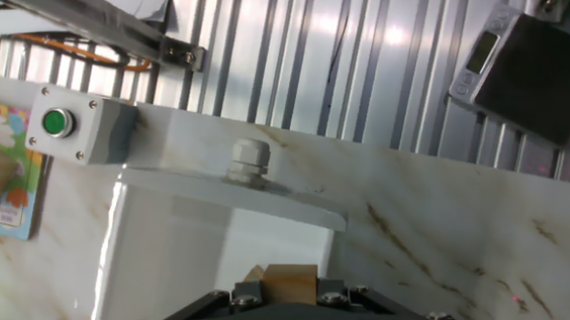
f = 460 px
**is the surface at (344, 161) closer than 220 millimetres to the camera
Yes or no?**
no

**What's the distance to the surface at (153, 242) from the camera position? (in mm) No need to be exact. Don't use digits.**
three hundred eighty-four millimetres

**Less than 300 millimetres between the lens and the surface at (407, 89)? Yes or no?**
no

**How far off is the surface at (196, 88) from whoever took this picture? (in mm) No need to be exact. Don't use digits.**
five hundred seventeen millimetres

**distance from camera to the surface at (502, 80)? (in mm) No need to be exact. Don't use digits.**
four hundred fifty-five millimetres

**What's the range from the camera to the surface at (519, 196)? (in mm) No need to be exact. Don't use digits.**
four hundred sixty-three millimetres

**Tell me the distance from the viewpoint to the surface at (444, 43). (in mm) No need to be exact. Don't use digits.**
four hundred seventy-seven millimetres

